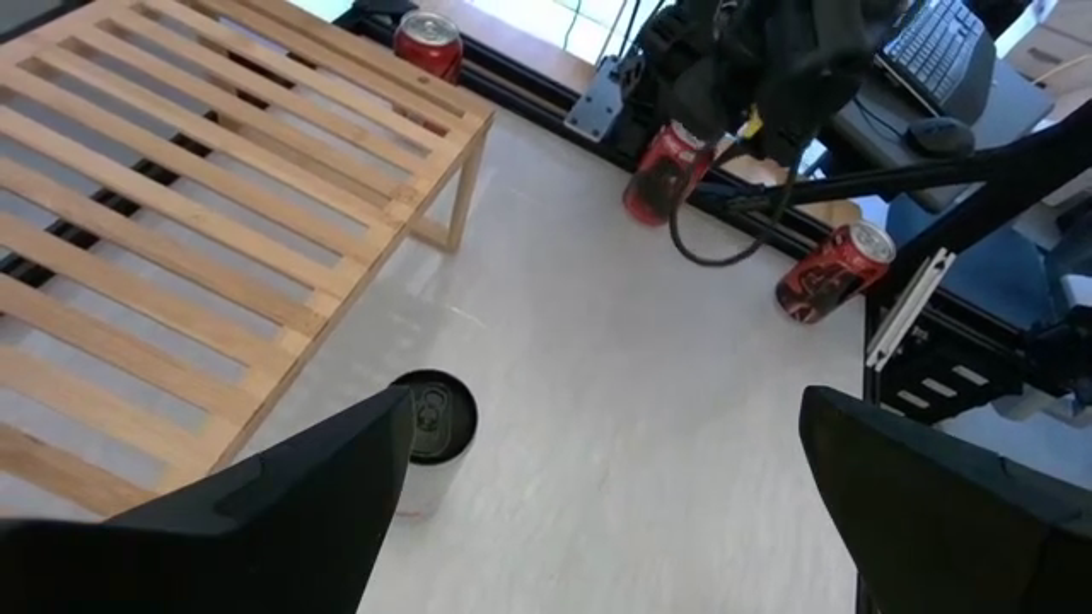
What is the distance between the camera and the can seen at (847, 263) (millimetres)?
554mm
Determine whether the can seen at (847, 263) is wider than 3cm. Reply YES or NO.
YES
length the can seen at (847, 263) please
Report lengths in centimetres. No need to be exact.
13cm
